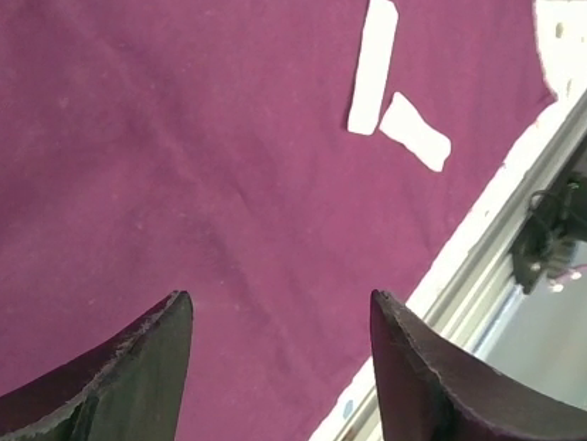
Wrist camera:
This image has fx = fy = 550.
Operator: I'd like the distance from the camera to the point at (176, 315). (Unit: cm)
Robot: That's 12.8 centimeters.
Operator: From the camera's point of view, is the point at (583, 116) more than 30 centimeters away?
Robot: Yes.
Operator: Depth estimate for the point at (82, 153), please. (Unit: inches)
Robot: The camera is 7.6 inches from the point at (82, 153).
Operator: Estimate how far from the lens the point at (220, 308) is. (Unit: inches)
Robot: I'd say 10.1 inches.
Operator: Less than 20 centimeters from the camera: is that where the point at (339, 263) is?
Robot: No.
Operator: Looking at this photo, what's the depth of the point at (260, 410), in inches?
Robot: It's about 11.6 inches away.
